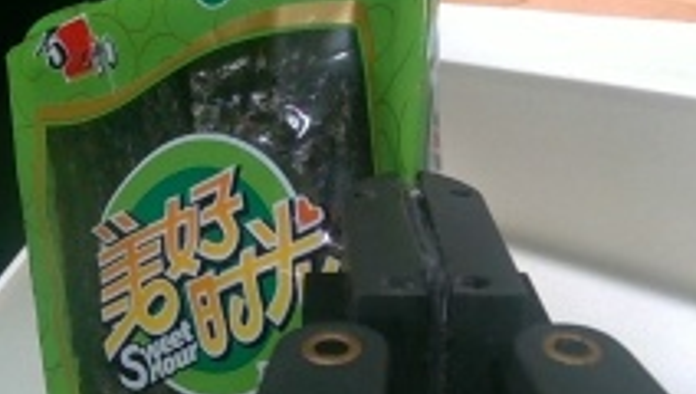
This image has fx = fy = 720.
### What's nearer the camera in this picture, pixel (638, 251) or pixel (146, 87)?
pixel (146, 87)

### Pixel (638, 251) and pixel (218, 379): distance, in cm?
14.1

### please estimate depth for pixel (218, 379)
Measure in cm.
13.0

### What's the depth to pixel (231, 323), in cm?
12.9

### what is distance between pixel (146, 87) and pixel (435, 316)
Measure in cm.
8.7

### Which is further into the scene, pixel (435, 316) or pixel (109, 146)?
pixel (109, 146)

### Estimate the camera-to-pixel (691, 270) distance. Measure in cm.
20.7

